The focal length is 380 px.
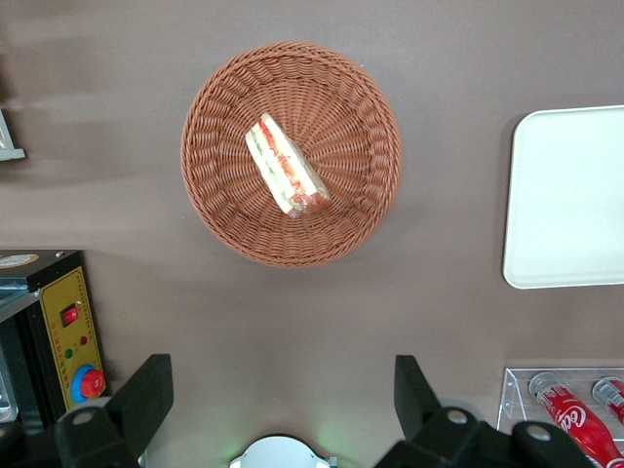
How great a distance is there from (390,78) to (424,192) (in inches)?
6.62

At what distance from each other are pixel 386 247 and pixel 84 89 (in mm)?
496

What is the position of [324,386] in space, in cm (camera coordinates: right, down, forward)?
(1.7, 25.9, 66.2)

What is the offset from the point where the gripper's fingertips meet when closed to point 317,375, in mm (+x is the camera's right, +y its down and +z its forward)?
(17, 185, 494)

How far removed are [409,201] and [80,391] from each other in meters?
0.580

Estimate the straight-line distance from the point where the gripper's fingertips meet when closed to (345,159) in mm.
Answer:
410

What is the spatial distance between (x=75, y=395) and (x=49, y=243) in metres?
0.241

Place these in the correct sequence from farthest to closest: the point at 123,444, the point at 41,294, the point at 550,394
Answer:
the point at 550,394, the point at 41,294, the point at 123,444

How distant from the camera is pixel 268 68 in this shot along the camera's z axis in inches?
19.10

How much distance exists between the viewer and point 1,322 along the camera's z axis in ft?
1.486

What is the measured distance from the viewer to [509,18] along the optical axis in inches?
19.35

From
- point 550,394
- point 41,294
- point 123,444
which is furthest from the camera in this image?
point 550,394

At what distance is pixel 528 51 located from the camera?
502 millimetres

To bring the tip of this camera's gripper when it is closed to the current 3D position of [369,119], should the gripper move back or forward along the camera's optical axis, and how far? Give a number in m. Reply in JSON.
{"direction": "forward", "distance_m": 0.339}

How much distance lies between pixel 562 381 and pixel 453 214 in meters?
0.347

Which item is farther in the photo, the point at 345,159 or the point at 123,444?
the point at 345,159

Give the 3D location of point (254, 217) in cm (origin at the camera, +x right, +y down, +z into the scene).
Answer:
(-8.9, -3.2, 56.5)

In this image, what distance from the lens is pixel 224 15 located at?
1.645ft

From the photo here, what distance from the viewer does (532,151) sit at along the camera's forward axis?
21.11 inches

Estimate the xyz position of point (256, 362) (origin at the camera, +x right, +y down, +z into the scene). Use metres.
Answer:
(-0.100, 0.213, 0.653)

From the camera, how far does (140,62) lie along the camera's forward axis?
521mm

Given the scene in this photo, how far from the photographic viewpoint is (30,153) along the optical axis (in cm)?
56.2

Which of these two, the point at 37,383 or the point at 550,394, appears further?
the point at 550,394

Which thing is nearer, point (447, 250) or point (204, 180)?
point (204, 180)

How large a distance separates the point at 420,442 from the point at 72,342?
24.74 inches

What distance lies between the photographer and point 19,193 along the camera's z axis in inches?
22.85

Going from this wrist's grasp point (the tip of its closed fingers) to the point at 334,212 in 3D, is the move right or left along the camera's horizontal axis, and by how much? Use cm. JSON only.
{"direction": "right", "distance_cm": 4.2}
